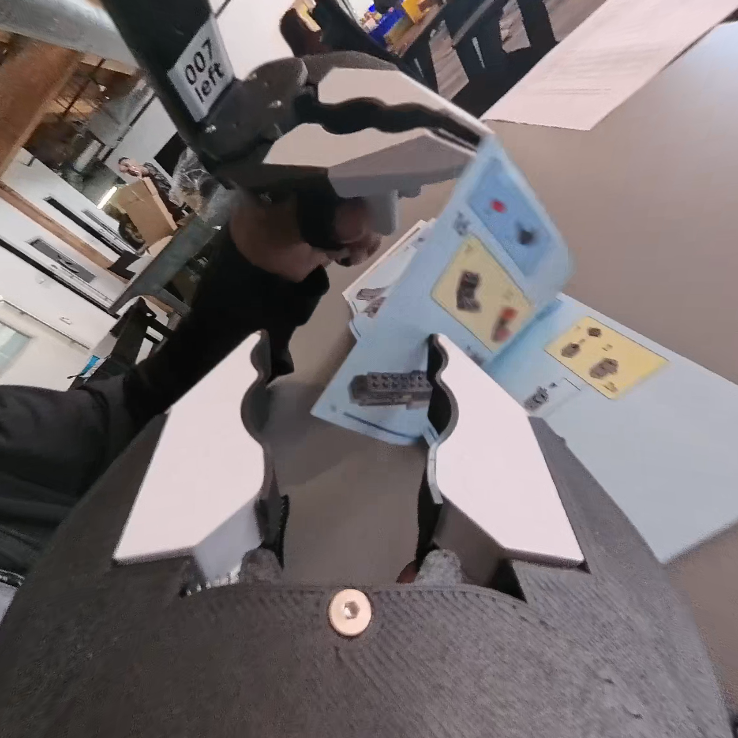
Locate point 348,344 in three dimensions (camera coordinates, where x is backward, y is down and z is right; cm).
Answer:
(-36.5, -2.5, -2.3)

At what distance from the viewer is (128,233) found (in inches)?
147.63

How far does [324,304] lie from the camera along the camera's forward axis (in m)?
0.45

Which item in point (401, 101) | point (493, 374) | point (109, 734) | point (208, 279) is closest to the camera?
point (109, 734)

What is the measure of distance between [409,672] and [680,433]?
170 millimetres

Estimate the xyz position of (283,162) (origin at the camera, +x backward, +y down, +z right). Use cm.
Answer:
(-16.8, -9.9, -4.2)

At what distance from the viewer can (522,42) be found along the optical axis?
9.281 ft

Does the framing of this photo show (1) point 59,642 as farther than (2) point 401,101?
No

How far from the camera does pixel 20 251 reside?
4.18m

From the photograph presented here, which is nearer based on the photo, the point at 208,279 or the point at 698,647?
the point at 698,647

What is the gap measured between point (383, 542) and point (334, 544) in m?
0.04

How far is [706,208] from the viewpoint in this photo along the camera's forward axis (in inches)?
8.27

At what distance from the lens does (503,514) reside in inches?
2.77

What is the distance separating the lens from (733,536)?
5.26 inches

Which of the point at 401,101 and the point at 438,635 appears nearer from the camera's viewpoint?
the point at 438,635

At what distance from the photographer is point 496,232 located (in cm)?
15.6

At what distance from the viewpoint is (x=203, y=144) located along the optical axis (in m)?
0.19

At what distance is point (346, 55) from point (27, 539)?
1.305 feet

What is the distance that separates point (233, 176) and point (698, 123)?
302 mm

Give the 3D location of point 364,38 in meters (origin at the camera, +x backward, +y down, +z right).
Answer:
(-0.907, -0.846, -0.015)

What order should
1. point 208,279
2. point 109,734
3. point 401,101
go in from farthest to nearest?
point 208,279 > point 401,101 > point 109,734

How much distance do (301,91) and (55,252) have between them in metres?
6.41

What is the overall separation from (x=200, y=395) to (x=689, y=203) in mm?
284
